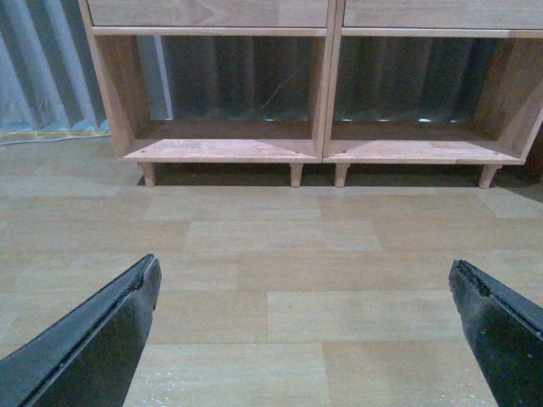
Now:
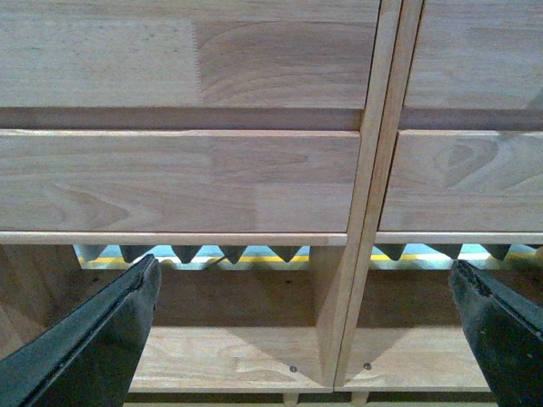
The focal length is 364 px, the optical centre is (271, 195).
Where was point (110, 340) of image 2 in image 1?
on the gripper
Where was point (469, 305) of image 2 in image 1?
on the gripper
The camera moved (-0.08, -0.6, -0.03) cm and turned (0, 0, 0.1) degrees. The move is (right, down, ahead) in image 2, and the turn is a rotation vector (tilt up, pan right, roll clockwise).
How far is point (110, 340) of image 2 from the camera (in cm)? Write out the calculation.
Match in image 1: it moves with the camera, so can't triangulate
Depth ≈ 7.6 cm
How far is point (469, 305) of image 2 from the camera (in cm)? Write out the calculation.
Match in image 1: it moves with the camera, so can't triangulate
Depth ≈ 9.2 cm
